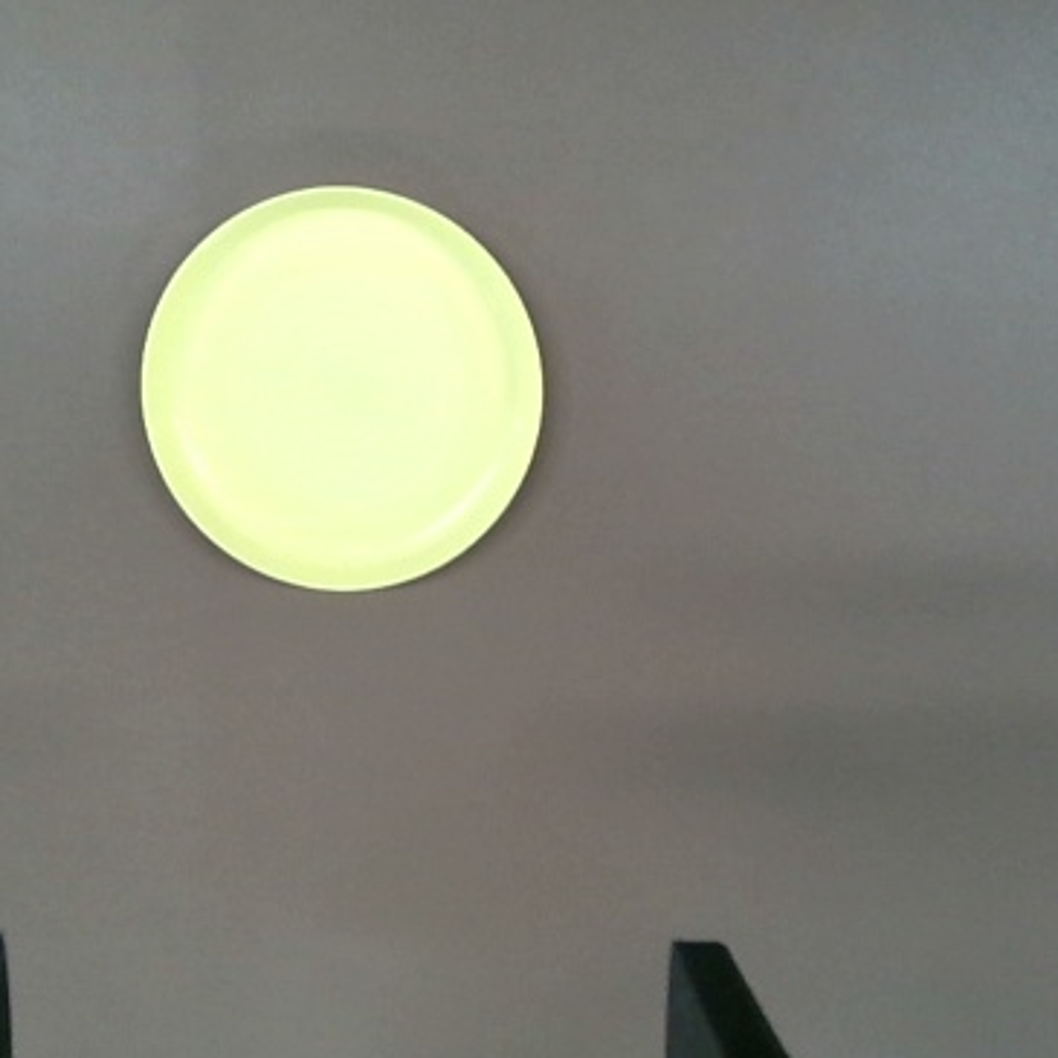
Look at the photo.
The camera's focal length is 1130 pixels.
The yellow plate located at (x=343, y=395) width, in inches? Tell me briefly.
Looks like 7.2 inches.
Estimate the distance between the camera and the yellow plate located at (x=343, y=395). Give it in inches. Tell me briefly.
That's 20.6 inches.
